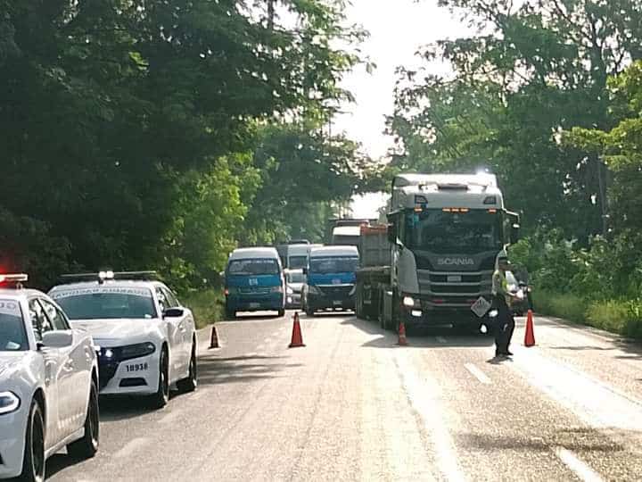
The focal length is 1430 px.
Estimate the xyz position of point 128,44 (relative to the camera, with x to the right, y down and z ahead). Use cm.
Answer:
(-367, -376, 2739)

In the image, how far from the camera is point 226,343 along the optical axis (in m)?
31.4

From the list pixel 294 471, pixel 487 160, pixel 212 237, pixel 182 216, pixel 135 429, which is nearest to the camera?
pixel 294 471

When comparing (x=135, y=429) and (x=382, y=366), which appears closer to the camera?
(x=135, y=429)

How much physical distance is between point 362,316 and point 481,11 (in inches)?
930

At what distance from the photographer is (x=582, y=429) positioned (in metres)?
14.4

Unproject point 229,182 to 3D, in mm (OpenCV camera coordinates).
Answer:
(-3470, -2217, 54406)

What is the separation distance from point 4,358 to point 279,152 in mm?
68007

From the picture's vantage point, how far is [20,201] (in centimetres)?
2650

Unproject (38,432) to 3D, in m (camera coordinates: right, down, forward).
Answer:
(-2.09, 1.42, 10.62)

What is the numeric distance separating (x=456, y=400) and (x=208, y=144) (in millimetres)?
11780

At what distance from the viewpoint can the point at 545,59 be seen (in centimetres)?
5959

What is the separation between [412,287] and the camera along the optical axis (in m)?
30.8

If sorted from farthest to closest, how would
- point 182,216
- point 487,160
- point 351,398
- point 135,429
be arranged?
point 487,160, point 182,216, point 351,398, point 135,429

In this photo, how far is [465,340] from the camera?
2991 centimetres

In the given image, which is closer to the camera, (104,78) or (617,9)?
(104,78)

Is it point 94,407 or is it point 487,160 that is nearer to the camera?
point 94,407

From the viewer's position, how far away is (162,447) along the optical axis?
13234mm

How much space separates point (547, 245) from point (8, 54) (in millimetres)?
37848

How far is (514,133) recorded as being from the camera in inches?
2416

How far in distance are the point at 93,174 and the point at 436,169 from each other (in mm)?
53494

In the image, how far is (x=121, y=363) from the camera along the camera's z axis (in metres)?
16.1

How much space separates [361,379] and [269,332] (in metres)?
15.7
